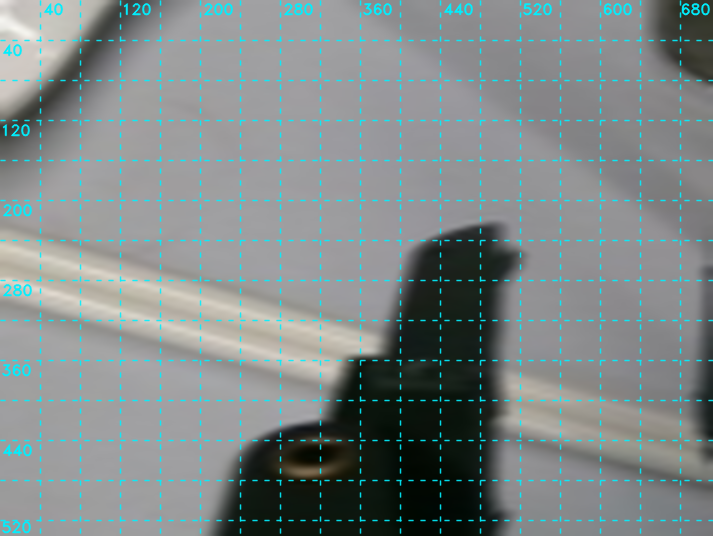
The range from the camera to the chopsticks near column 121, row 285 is 199 millimetres.
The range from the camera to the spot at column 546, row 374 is 167 millimetres.
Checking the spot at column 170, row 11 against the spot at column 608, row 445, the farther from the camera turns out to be the spot at column 170, row 11.
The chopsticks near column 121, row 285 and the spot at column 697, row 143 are 117 millimetres apart.
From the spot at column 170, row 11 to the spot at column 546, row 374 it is 129 millimetres.
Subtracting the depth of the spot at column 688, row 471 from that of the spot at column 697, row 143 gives 29 millimetres.
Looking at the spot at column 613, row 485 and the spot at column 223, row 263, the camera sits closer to the spot at column 613, row 485.
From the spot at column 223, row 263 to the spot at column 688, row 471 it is 97 millimetres.
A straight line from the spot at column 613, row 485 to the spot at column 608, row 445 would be 7 millimetres long.
